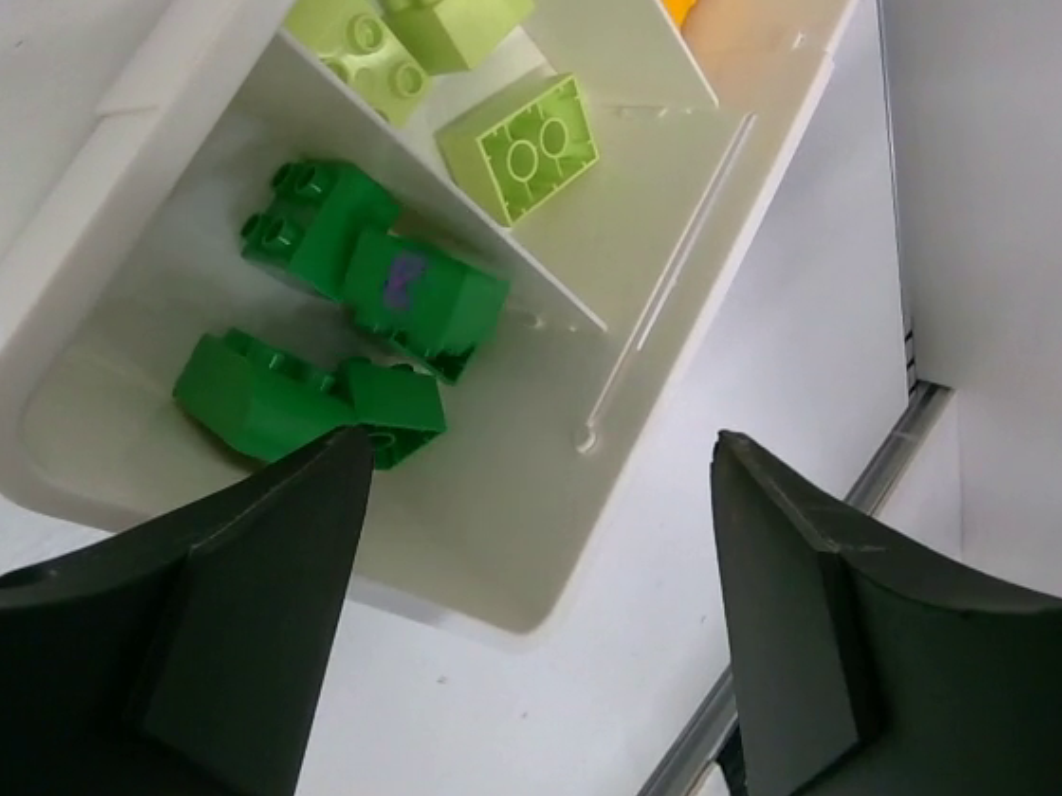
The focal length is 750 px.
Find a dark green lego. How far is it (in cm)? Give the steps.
Location: (327, 199)
Edge pixels: (289, 273), (354, 166)
Size in the image = sqrt((354 - 289)^2 + (273 - 166)^2) = 125 px
Actual size: about 3.1 cm
Distance = focal length * actual size / size in the image = 750 * 3.1 / 125 = 18.6 cm
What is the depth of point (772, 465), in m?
0.120
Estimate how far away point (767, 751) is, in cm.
10.3
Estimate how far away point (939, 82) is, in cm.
50.4
